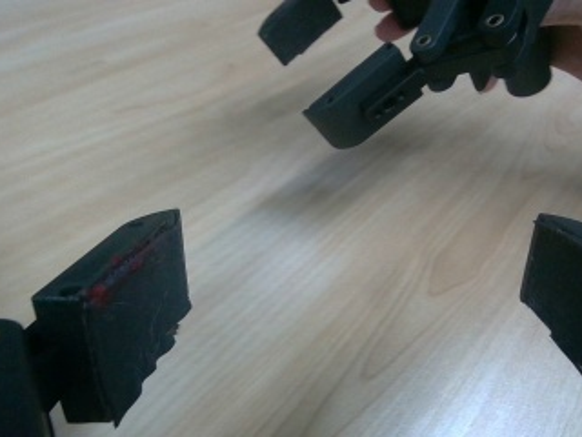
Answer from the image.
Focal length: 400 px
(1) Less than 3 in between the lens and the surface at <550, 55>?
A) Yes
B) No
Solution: B) No
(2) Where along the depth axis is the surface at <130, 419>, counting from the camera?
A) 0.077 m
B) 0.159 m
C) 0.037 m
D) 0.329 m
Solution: B) 0.159 m
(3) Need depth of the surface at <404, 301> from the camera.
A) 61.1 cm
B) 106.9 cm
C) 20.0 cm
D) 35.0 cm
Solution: C) 20.0 cm
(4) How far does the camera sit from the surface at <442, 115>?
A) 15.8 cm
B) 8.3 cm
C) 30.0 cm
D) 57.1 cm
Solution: C) 30.0 cm
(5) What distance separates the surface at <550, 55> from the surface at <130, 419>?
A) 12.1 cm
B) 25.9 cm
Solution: B) 25.9 cm
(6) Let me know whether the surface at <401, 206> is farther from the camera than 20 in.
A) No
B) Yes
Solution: A) No
